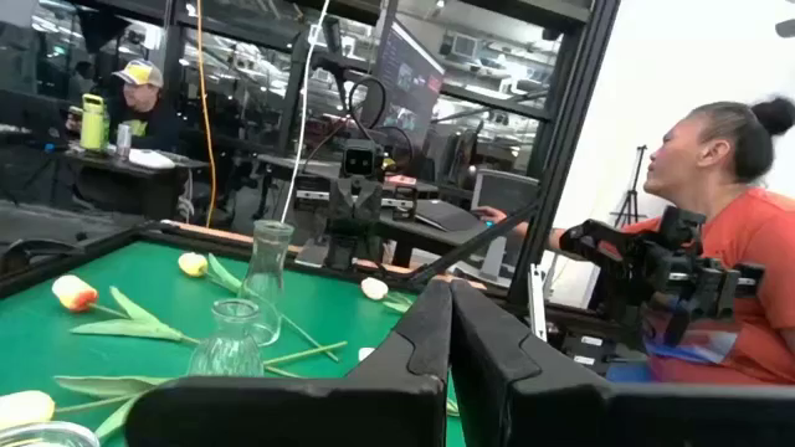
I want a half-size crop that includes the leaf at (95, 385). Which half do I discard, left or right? right
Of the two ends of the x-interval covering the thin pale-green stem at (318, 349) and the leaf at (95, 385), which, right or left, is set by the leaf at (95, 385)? left
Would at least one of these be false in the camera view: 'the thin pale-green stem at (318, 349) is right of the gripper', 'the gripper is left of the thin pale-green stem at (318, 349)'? yes
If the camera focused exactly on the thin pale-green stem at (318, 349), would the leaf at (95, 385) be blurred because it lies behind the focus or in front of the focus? in front of the focus
